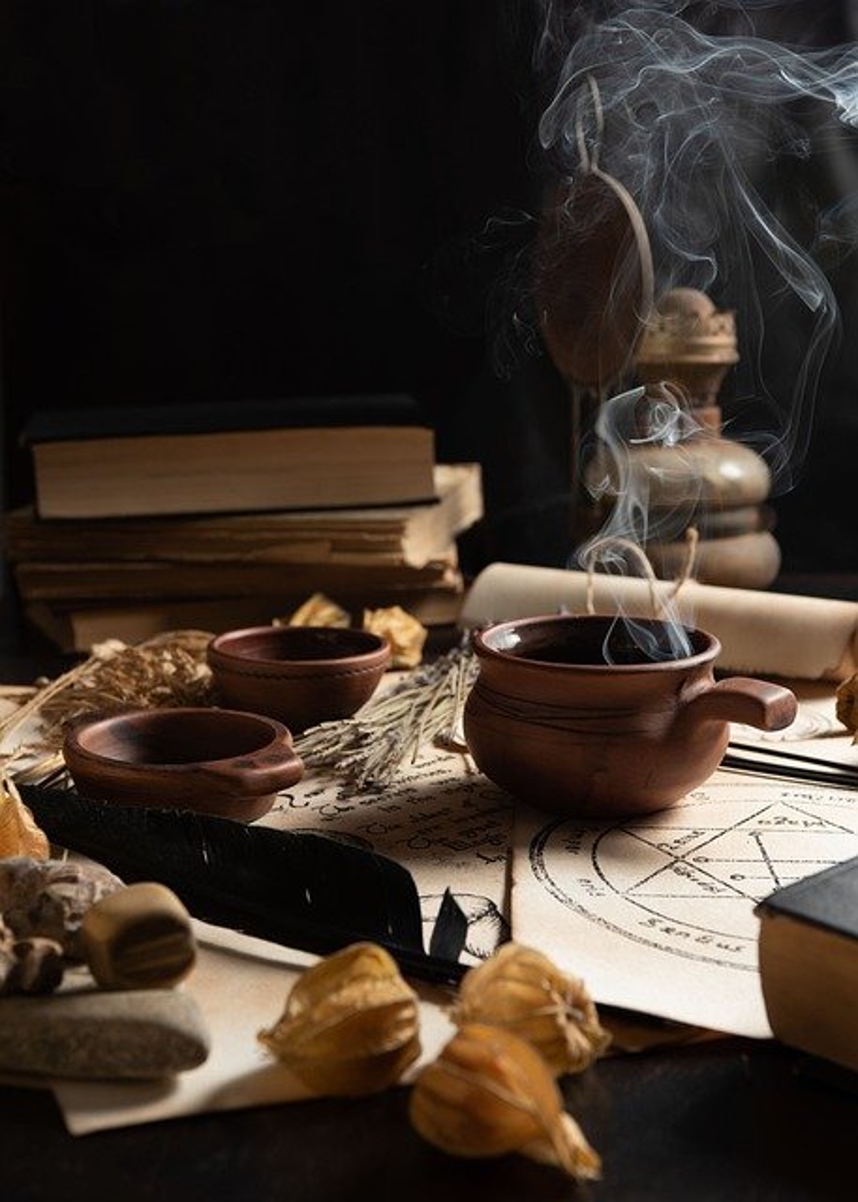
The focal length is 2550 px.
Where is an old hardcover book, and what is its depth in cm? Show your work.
Location: (220, 581)
Edges: (17, 585), (457, 577)
Size in pixels = sqrt((457 - 17)^2 + (585 - 577)^2) = 440 px
True size: about 23.0 cm
Depth = focal length * true size / size in pixels = 2550 * 23.0 / 440 = 133.3 cm
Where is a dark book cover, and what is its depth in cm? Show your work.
Location: (224, 416)
Edges: (21, 431), (419, 408)
Size in pixels = sqrt((419 - 21)^2 + (431 - 408)^2) = 399 px
True size: about 21.4 cm
Depth = focal length * true size / size in pixels = 2550 * 21.4 / 399 = 136.8 cm
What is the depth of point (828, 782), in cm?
99.0
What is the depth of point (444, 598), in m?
1.35
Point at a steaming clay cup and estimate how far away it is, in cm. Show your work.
Location: (607, 712)
Edges: (464, 708), (791, 716)
Size in pixels = sqrt((791 - 464)^2 + (716 - 708)^2) = 327 px
True size: about 11.9 cm
Depth = focal length * true size / size in pixels = 2550 * 11.9 / 327 = 92.8 cm
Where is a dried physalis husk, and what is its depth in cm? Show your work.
Location: (498, 1103)
Edges: (427, 1065), (599, 1159)
Size in pixels = sqrt((599 - 427)^2 + (1159 - 1065)^2) = 196 px
True size: about 5.4 cm
Depth = focal length * true size / size in pixels = 2550 * 5.4 / 196 = 70.3 cm
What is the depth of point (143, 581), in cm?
133.1
